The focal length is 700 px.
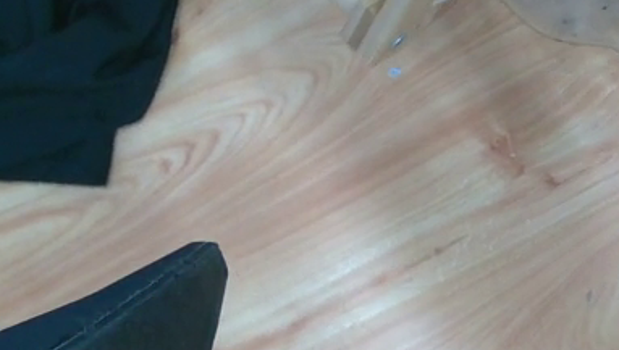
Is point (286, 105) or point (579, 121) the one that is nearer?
point (579, 121)

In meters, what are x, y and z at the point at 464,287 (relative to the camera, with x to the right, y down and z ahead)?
(0.089, 0.065, 0.392)

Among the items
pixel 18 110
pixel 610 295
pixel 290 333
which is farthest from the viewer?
pixel 18 110

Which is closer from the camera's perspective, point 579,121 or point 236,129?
point 579,121

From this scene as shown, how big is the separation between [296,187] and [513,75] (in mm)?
143

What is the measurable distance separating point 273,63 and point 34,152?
152 mm

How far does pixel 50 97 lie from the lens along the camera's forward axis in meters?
0.430

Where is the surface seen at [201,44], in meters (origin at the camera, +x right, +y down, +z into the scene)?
(-0.063, -0.079, 0.438)

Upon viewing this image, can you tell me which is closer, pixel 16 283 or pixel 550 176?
pixel 550 176

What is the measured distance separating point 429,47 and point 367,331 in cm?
17.0

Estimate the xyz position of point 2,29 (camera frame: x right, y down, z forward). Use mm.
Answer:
(-169, -82, 424)

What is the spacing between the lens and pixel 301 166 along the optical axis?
0.419m

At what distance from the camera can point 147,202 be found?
440 millimetres

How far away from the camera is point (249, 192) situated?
0.426 metres

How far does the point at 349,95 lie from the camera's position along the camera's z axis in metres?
0.415

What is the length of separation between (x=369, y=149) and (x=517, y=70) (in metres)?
0.098

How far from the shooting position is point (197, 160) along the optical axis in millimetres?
434

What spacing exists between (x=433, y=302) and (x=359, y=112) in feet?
0.391

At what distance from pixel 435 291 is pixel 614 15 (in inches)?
8.05

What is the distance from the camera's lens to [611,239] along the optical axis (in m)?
0.374

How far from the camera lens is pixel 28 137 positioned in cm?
44.5

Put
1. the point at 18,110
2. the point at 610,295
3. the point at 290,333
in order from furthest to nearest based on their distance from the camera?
the point at 18,110
the point at 290,333
the point at 610,295

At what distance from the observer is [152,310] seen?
0.389 feet
